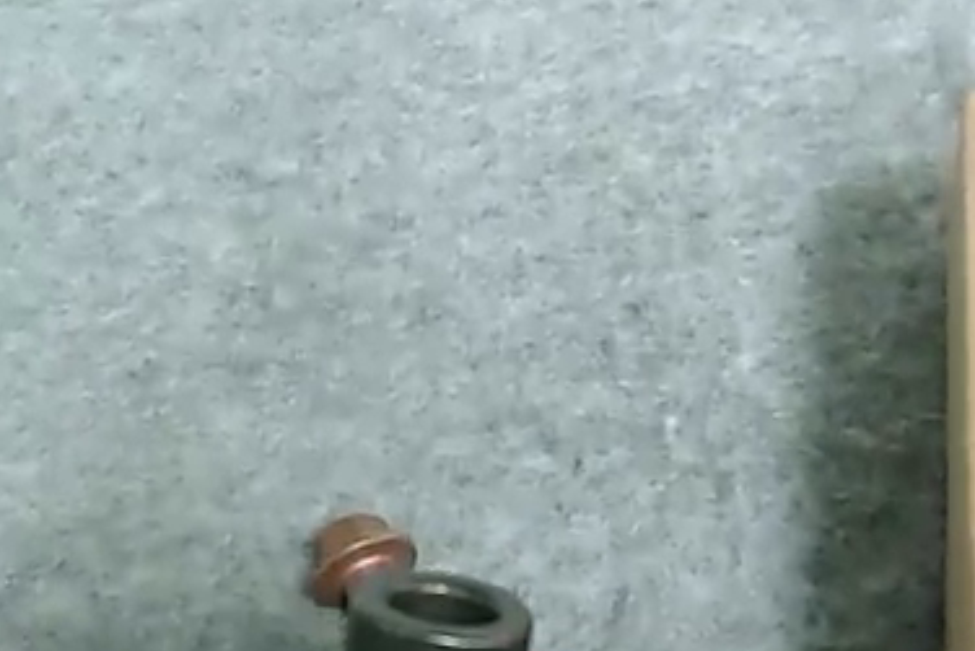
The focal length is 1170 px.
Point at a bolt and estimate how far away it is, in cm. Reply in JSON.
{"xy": [356, 545], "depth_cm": 20.7}
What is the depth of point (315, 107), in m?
0.305
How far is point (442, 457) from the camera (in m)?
0.233
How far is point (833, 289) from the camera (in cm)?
24.1
